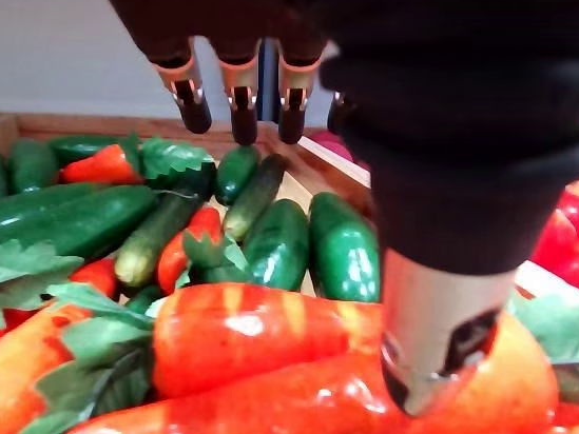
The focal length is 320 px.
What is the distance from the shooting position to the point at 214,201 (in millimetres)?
325

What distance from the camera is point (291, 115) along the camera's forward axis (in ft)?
0.589

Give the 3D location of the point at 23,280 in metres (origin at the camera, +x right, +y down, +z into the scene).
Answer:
(-0.124, 0.030, 0.145)

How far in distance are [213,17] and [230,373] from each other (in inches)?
4.10

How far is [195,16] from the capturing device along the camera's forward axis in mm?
79

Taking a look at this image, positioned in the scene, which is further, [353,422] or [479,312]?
[353,422]

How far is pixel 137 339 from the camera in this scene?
116 mm

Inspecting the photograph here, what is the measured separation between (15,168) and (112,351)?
28.6 centimetres

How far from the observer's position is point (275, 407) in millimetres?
92

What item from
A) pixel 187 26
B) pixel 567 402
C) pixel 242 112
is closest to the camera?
pixel 187 26

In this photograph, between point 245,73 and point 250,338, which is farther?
point 245,73

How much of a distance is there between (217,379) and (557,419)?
0.116 meters

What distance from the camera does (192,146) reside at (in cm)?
35.0

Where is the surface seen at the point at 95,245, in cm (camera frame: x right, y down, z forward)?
(-12.8, 1.9, 20.7)

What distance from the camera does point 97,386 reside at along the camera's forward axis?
0.349ft

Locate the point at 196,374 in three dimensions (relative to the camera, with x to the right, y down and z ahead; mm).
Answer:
(-30, 51, 104)

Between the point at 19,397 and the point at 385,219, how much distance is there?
5.05 inches

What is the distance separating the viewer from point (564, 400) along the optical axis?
11.5 cm

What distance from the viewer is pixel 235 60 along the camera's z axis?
145 mm

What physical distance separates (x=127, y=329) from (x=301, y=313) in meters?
0.065

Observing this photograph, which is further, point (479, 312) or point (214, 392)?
point (214, 392)

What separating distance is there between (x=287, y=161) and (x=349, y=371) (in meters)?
0.305

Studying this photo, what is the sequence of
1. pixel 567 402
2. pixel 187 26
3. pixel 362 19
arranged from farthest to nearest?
pixel 567 402, pixel 187 26, pixel 362 19
